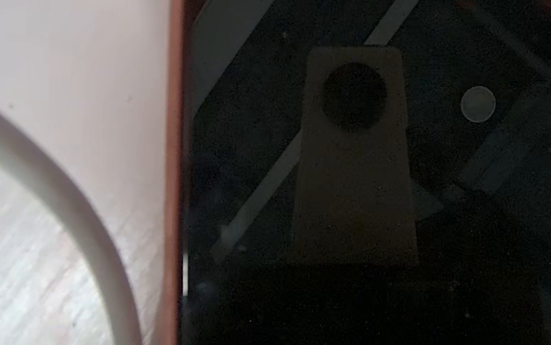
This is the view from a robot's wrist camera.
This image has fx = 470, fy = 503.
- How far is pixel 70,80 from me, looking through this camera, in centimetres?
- 9.5 cm.
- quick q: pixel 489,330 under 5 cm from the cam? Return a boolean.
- False
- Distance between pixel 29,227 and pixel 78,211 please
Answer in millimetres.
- 10 mm.
